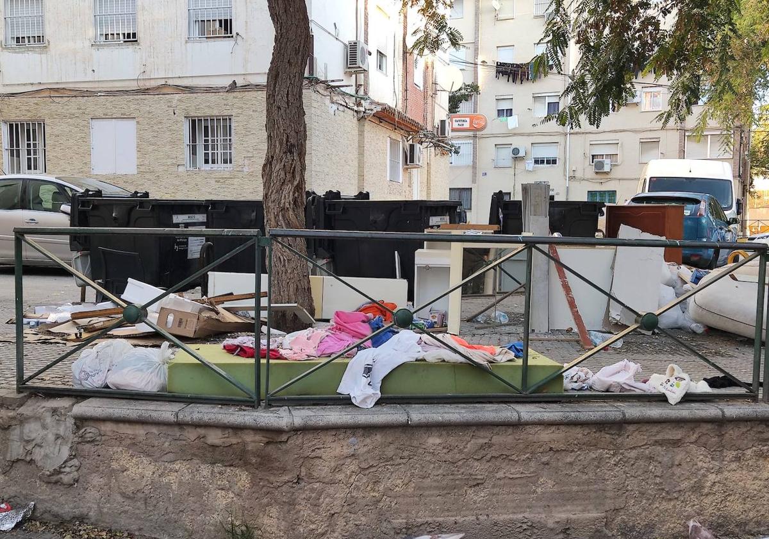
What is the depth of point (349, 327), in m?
4.254
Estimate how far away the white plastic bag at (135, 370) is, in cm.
387.3
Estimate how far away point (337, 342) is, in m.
4.000
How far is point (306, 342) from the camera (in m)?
3.994
